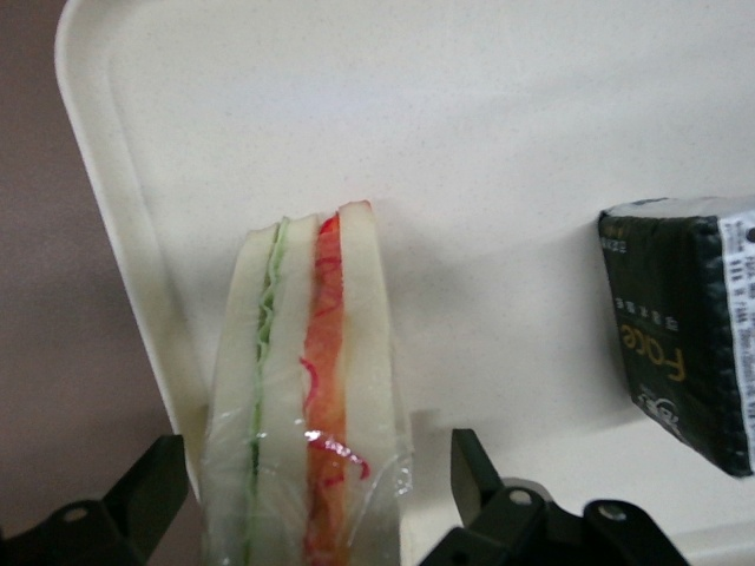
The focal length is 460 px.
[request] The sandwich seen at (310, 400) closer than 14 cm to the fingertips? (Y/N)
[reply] Y.
